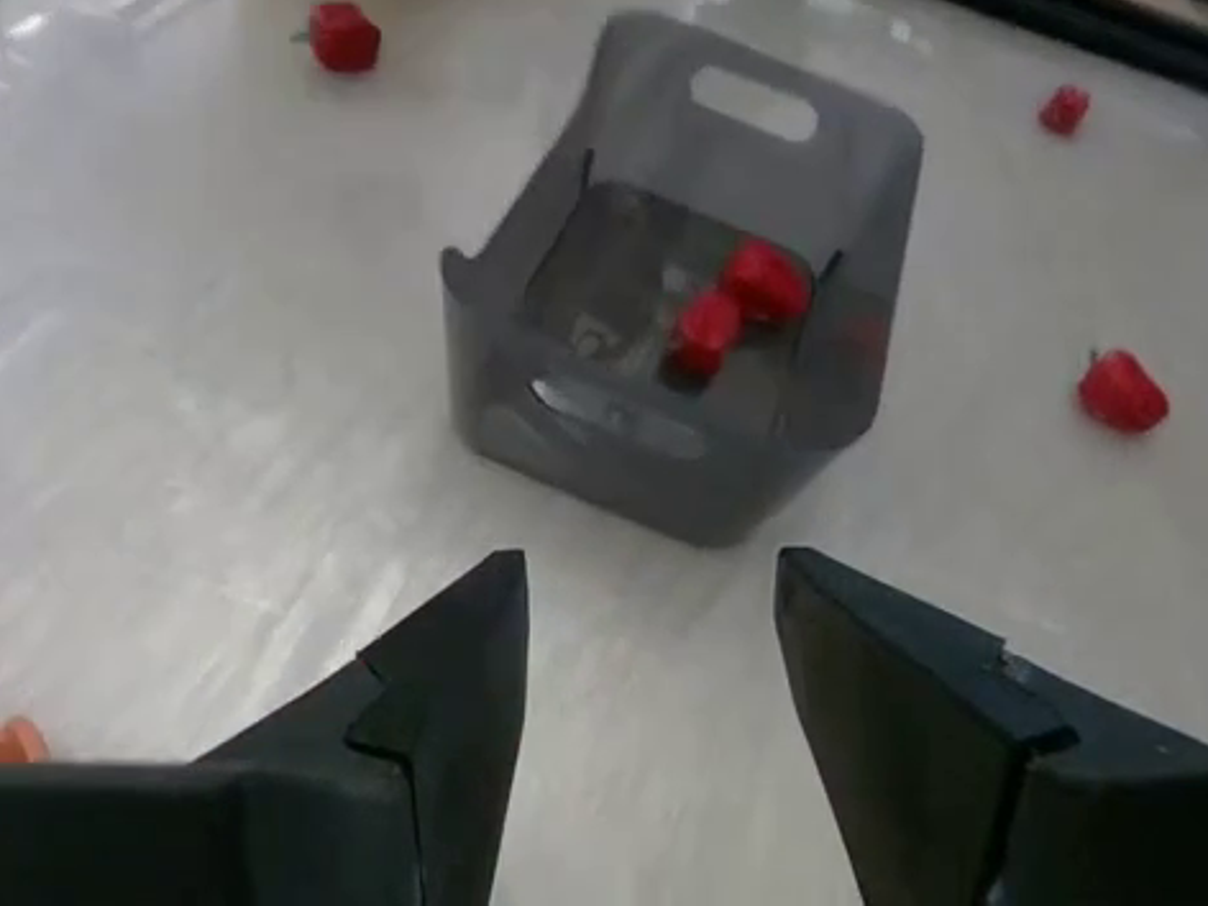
The real width of the grey basket is roughly 146 millimetres.
The span of the red berry at (1124,403) from edge to edge is 37 millimetres.
